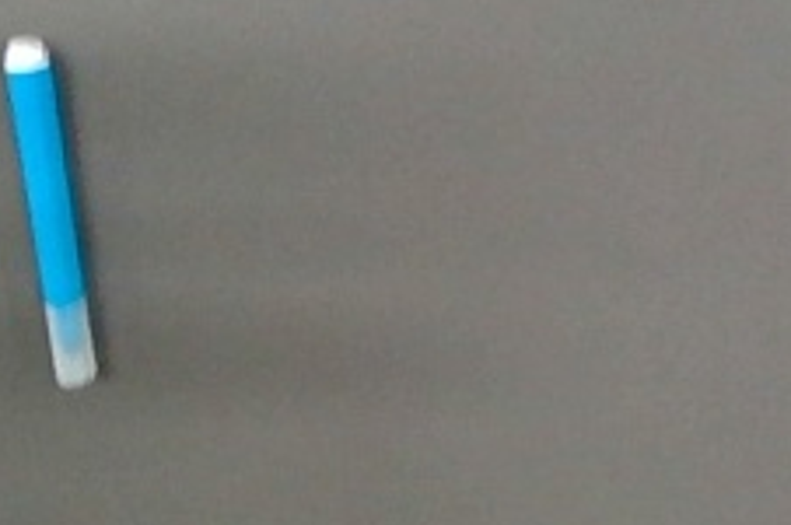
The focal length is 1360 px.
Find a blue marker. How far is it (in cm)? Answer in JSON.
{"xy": [36, 117], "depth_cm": 47.9}
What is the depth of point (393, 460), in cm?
55.9
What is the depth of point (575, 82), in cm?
47.9
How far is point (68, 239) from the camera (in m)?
0.504
